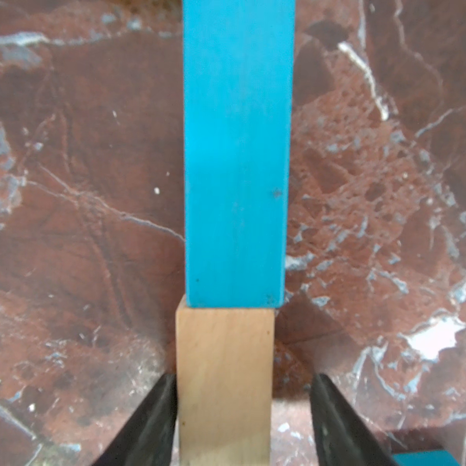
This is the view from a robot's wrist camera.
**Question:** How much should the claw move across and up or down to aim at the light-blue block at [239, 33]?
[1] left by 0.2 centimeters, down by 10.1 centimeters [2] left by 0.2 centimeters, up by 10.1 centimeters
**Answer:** [2]

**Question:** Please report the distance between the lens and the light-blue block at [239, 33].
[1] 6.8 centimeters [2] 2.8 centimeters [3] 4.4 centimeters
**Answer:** [1]

